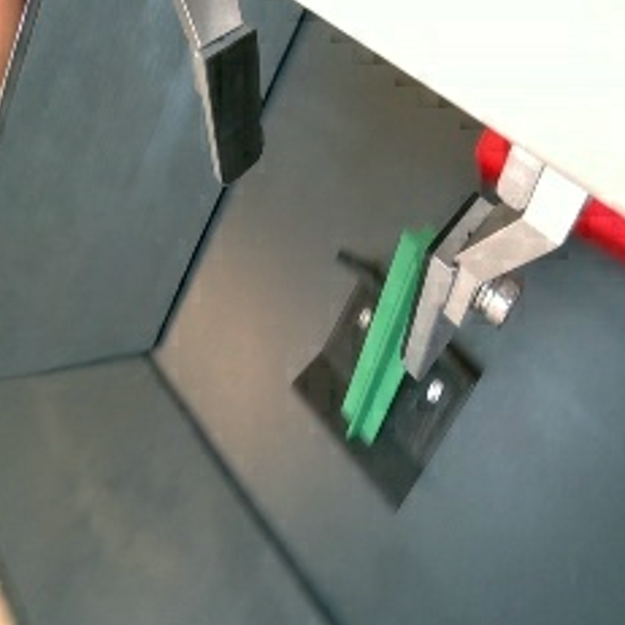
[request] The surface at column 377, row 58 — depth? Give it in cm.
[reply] Estimated at 38.6 cm.
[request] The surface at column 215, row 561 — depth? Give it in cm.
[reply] Estimated at 40.4 cm.
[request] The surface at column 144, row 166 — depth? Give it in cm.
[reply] Estimated at 42.8 cm.
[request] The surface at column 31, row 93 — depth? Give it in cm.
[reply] Estimated at 39.2 cm.
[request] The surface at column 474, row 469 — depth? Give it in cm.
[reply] Estimated at 34.6 cm.
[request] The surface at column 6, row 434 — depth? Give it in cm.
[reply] Estimated at 44.3 cm.
